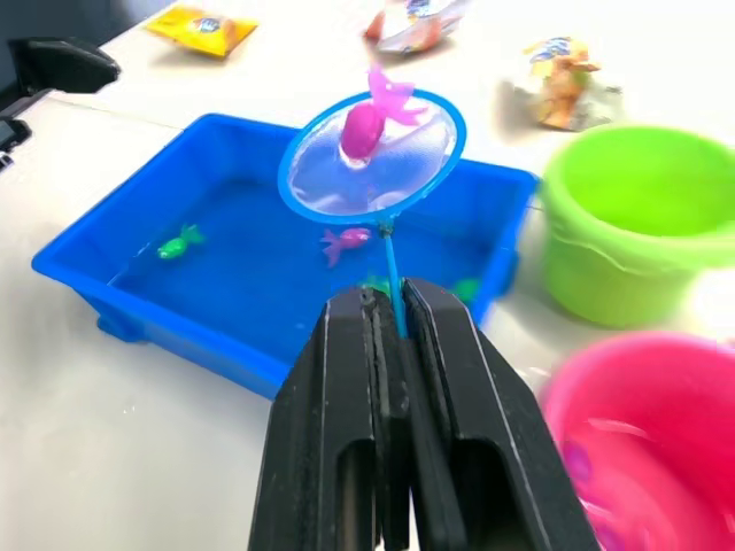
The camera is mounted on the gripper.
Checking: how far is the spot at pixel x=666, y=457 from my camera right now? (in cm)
21.4 centimetres.
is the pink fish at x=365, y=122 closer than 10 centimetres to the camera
No.
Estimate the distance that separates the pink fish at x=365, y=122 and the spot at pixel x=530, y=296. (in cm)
17.8 centimetres.
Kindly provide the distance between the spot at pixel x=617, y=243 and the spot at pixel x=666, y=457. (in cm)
10.6 centimetres.
